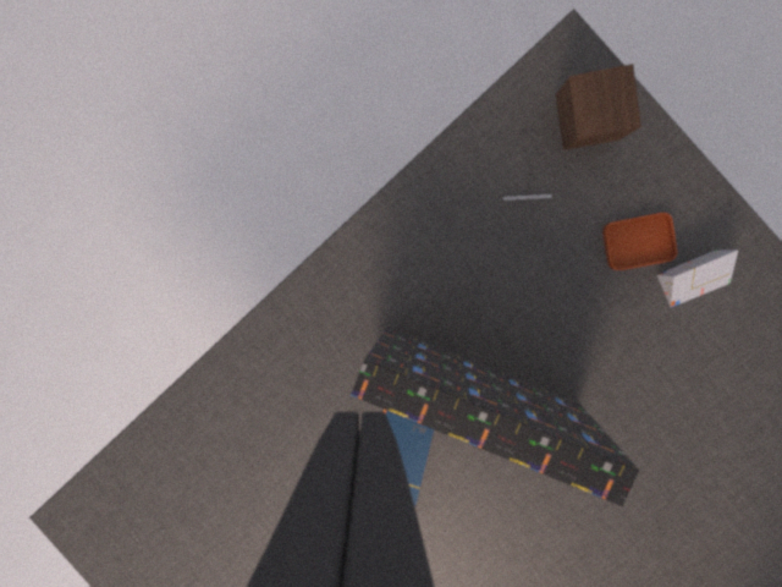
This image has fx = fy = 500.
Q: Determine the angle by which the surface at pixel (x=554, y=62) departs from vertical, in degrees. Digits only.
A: 90
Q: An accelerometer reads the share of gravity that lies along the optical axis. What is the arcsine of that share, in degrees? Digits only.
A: 82
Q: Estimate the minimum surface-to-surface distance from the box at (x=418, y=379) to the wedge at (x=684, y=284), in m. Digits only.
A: 0.138
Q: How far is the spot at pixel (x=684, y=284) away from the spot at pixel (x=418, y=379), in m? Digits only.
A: 0.304
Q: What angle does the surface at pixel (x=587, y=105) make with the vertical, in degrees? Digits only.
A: 90
